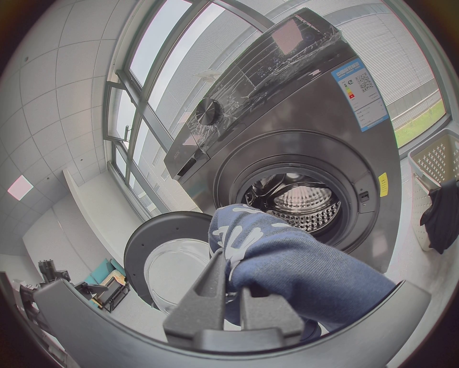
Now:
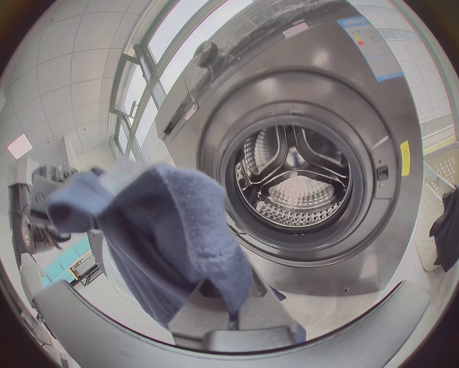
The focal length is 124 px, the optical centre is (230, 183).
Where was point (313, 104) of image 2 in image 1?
[306, 156]
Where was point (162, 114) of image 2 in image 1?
[172, 158]
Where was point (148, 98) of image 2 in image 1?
[140, 121]
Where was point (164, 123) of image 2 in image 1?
[178, 168]
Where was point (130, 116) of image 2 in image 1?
[125, 140]
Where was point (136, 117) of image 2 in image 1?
[131, 141]
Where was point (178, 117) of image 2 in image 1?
[191, 163]
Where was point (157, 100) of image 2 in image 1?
[149, 122]
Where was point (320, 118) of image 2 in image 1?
[312, 167]
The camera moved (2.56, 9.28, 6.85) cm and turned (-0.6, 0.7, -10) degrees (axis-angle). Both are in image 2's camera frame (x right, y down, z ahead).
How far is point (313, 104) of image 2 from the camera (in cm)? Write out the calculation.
Match in image 1: (306, 156)
Lens distortion: too large to triangulate
Depth by eye ≈ 14.7 cm
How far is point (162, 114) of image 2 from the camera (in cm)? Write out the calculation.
Match in image 1: (172, 158)
Lens distortion: too large to triangulate
Depth by eye ≈ 32.1 cm
